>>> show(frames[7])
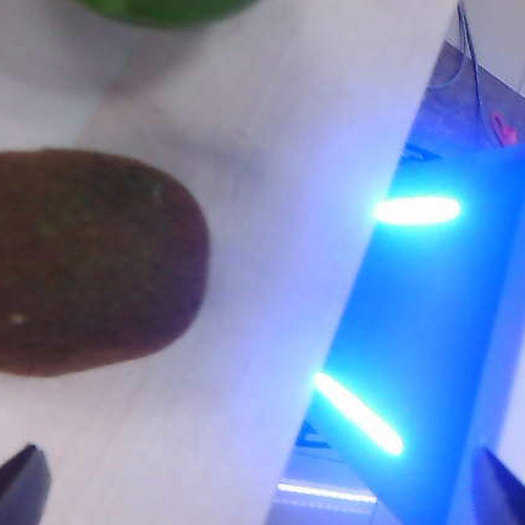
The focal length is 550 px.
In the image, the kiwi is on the left.
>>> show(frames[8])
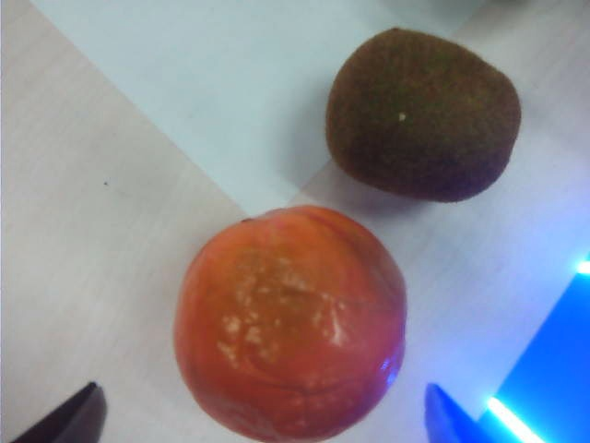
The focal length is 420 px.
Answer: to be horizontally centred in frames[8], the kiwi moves left.
